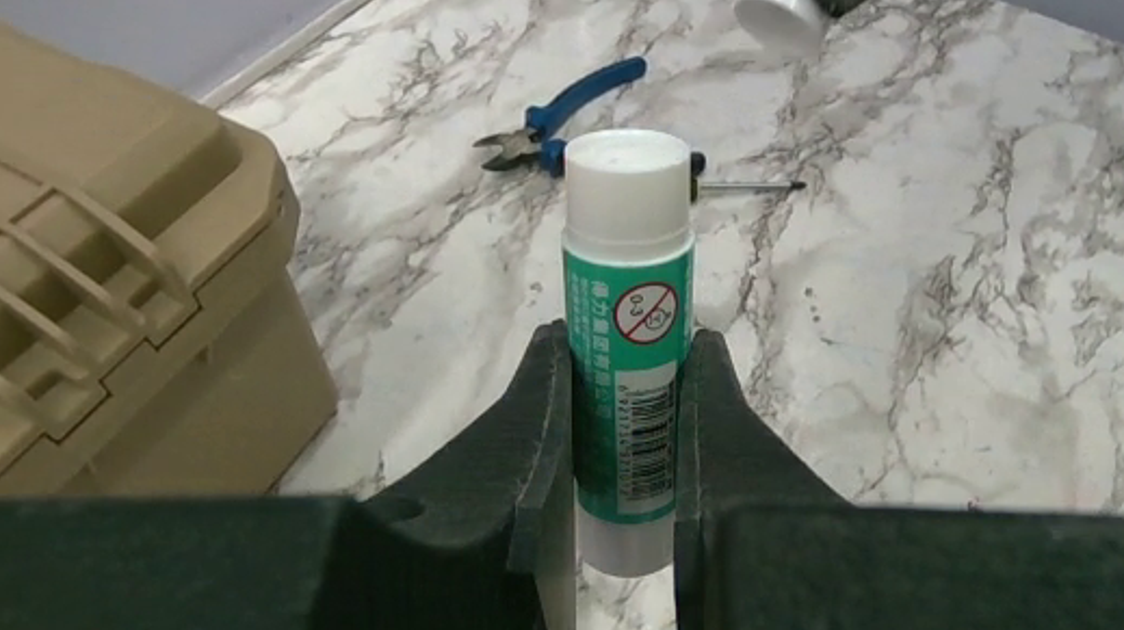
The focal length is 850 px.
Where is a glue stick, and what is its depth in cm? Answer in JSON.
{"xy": [631, 239], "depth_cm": 11.4}
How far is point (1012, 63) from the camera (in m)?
0.678
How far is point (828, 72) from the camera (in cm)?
66.0
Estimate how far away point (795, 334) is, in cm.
50.7
